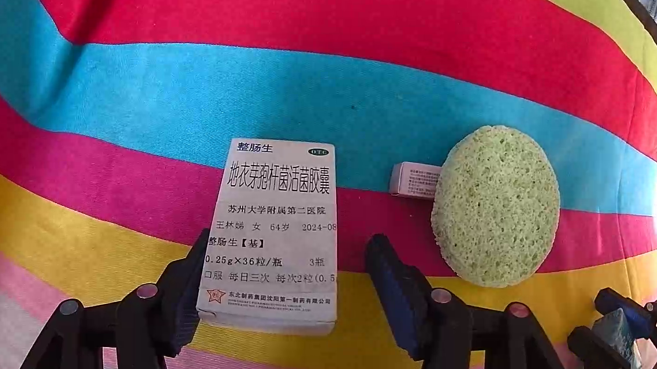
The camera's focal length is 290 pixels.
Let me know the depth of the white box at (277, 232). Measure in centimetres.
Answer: 9.1
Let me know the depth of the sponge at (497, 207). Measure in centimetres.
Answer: 10.3
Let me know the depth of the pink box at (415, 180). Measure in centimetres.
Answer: 12.2
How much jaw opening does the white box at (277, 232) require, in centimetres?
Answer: 4.2
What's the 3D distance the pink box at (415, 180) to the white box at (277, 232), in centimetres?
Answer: 6.9
